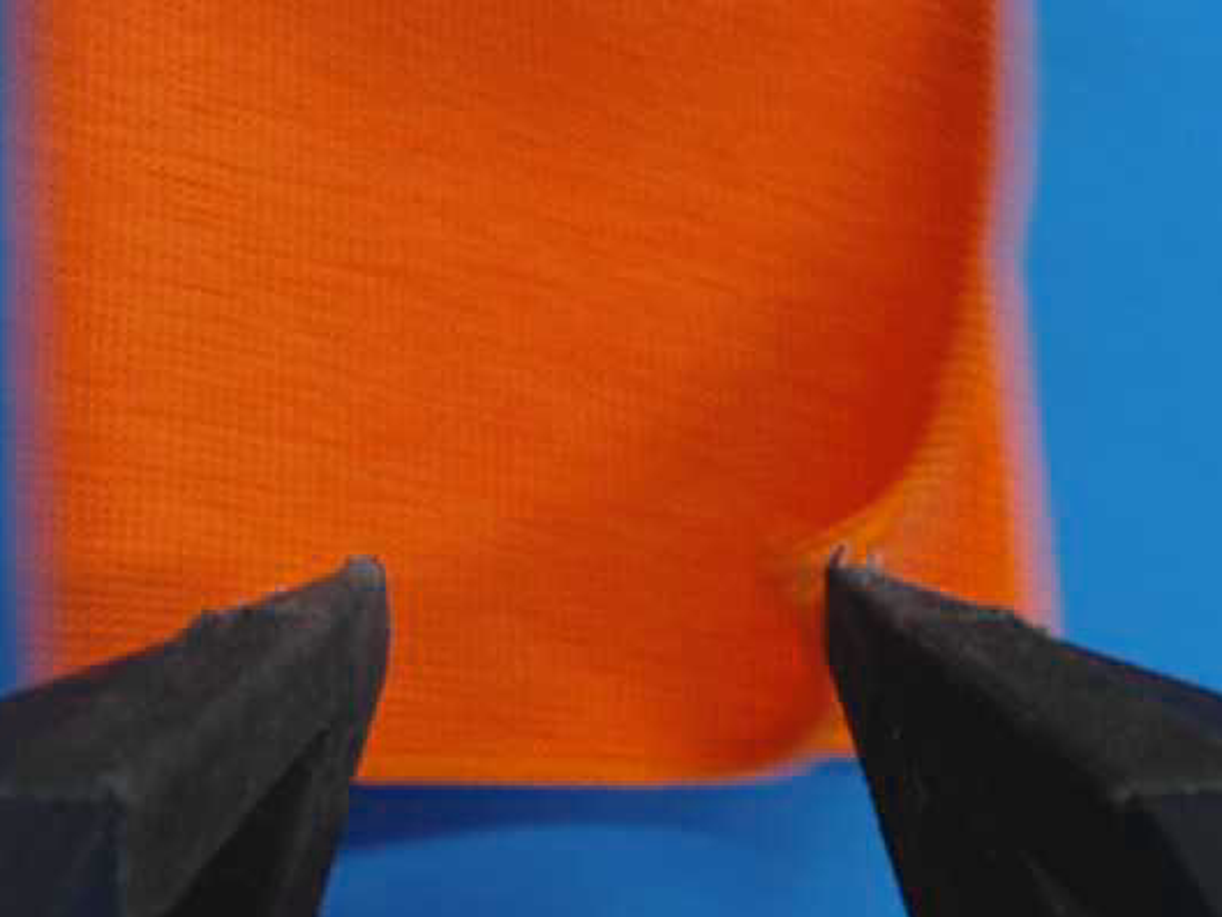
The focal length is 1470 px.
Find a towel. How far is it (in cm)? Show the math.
Location: (500, 345)
Endpoints: (26, 392), (1015, 392)
Span in pixels = 1015 - 26 = 989 px
Physical span: about 14.4 cm
Distance = focal length * physical span / span in pixels = 1470 * 14.4 / 989 = 21.4 cm
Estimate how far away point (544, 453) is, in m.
0.212
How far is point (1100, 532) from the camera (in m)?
0.218
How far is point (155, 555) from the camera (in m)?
0.202
